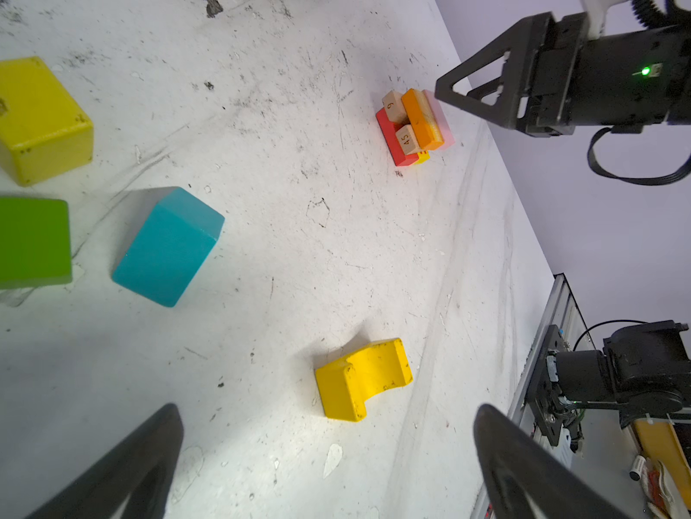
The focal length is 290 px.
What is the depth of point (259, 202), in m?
0.196
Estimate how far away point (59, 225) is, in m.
0.116
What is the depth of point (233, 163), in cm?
19.2
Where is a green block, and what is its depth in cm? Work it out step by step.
Position in the image: (11, 242)
Edge pixels: (12, 197), (12, 288)
Apparent size = 288 − 197 = 91 px
Actual size ≈ 3.2 cm
Distance = focal length × actual size / apparent size = 290 × 3.2 / 91 = 10.2 cm
